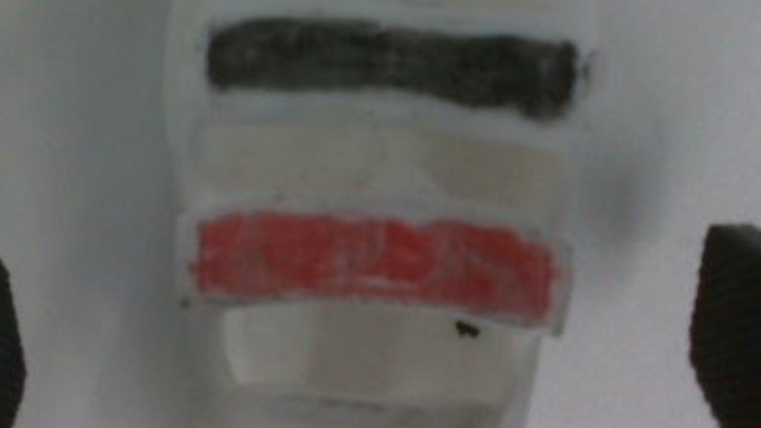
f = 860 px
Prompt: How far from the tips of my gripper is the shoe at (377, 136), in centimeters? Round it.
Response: That's about 4 cm.

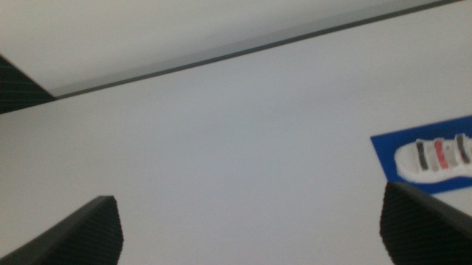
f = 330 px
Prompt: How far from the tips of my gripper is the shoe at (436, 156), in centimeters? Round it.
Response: That's about 43 cm.

